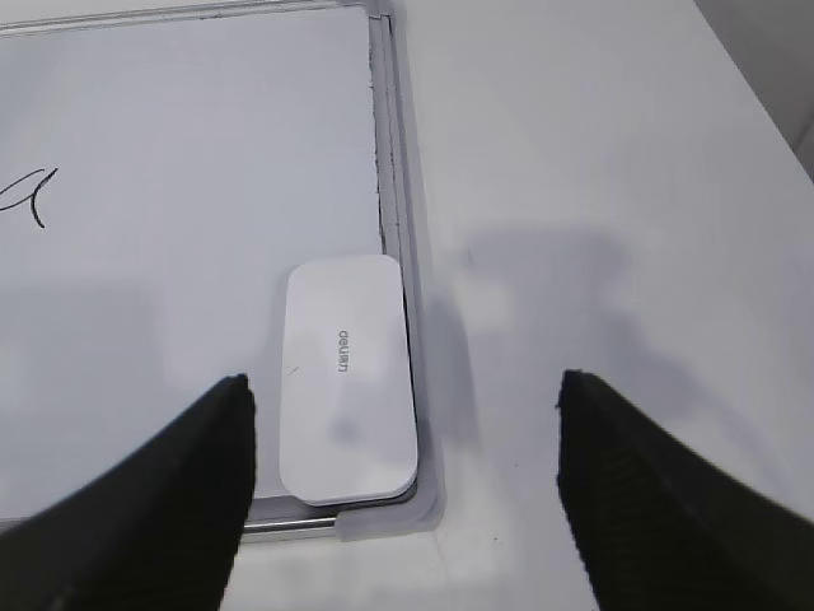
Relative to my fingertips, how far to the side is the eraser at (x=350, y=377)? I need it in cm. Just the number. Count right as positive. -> -2.3
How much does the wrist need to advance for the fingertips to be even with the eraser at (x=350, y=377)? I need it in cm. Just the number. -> 14.7
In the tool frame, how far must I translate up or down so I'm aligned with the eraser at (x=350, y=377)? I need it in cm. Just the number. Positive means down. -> 8.7
